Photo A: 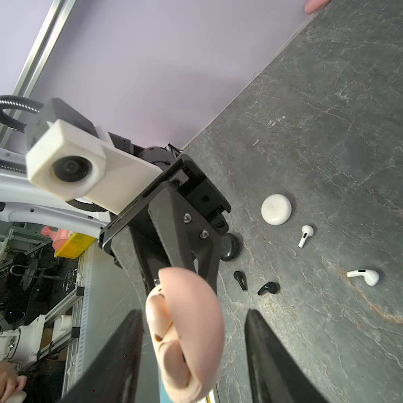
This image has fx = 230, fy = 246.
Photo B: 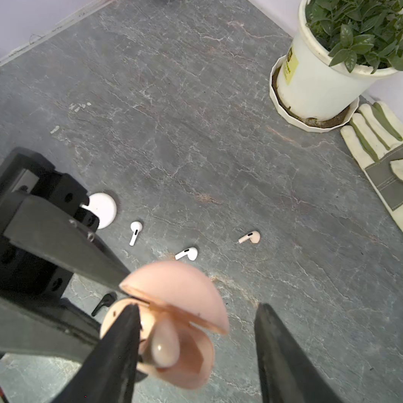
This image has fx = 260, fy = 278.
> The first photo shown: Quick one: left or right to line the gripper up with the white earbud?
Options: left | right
right
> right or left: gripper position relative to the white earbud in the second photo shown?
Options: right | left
right
